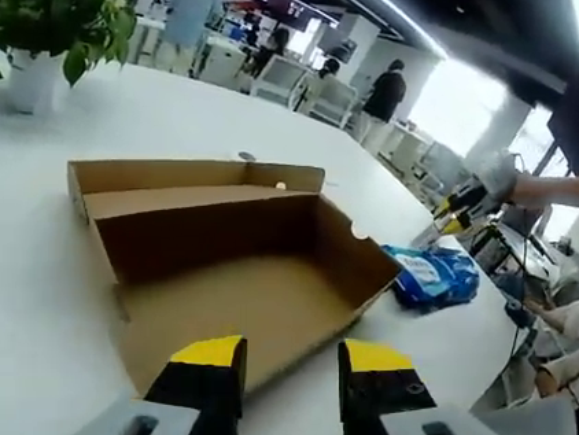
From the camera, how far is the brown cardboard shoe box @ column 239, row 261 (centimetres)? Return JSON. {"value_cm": 34.4}
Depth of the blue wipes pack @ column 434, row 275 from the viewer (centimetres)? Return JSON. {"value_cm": 46.0}
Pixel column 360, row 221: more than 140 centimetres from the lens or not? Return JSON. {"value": false}
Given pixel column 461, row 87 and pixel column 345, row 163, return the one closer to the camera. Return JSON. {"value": "pixel column 345, row 163"}
